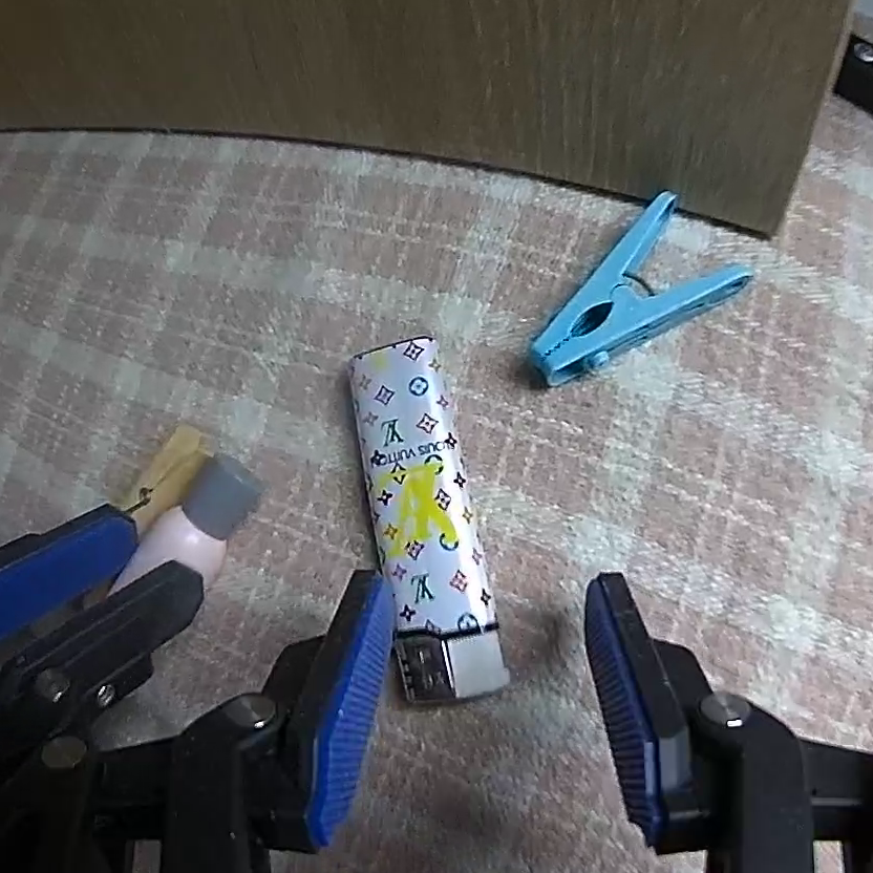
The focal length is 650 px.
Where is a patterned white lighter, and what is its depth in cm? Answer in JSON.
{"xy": [446, 641], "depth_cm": 12.9}
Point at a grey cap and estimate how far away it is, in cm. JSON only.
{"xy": [225, 490], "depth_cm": 14.4}
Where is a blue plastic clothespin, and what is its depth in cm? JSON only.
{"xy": [610, 315], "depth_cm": 14.0}
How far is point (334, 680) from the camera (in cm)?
8.6
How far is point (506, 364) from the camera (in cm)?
15.1
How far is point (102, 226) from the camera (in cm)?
18.9
